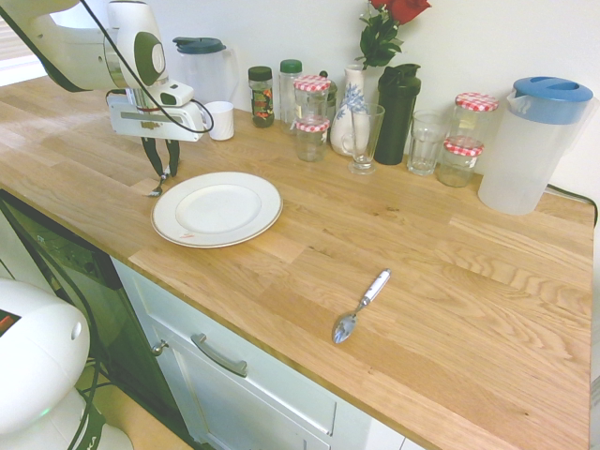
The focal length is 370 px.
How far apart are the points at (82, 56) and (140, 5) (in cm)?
14.4
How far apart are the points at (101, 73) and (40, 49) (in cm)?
8.4
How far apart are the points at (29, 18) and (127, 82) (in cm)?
16.7
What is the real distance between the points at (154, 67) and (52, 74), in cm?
15.7
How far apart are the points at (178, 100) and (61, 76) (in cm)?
19.1
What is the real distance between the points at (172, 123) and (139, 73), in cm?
15.9
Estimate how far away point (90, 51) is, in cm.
58.7
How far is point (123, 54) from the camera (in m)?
0.592
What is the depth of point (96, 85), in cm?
62.6
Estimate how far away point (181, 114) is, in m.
0.748
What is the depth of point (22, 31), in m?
0.503
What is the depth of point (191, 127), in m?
0.758
